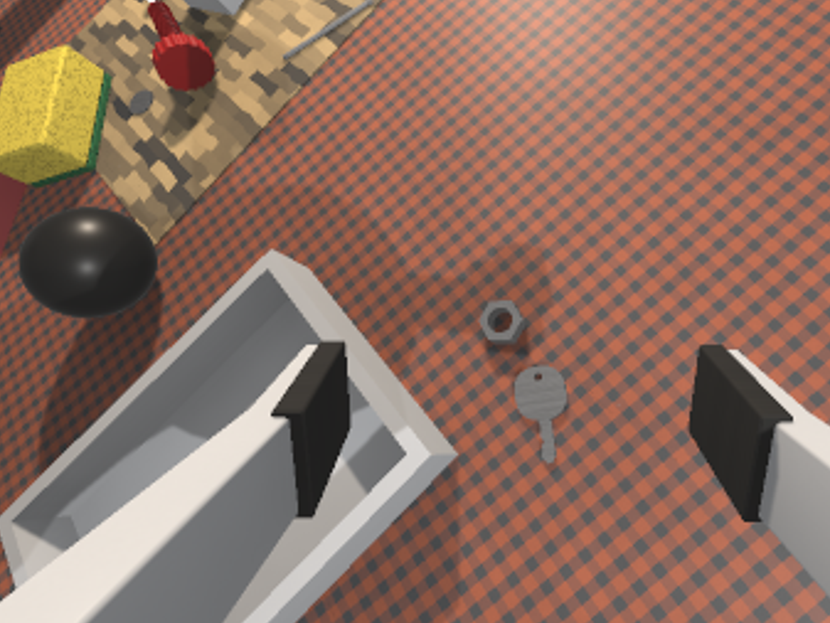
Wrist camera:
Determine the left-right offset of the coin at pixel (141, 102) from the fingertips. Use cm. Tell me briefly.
For the coin at pixel (141, 102): 27.3 centimeters to the left.
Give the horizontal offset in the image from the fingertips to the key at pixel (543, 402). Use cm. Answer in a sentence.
I'd say 1.7 centimeters to the right.
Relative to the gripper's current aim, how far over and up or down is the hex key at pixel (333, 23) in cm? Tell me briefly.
About 11.6 centimeters to the left and 12.5 centimeters up.
